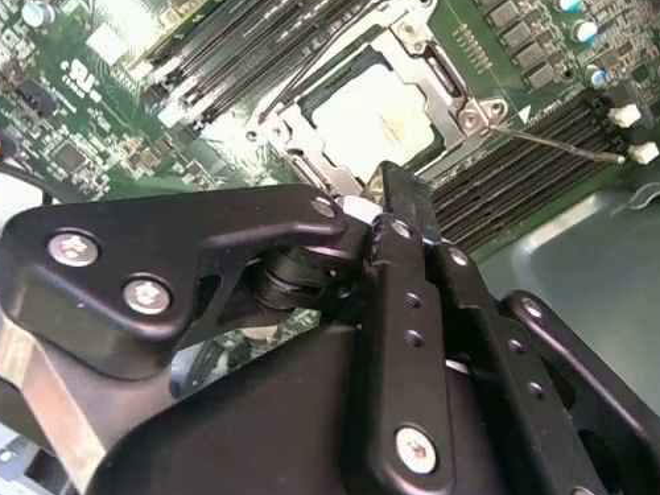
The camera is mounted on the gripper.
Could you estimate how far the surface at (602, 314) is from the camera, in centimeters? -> 19.6 cm
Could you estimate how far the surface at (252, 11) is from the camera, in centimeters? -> 20.9 cm
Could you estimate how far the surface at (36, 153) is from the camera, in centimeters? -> 24.9 cm
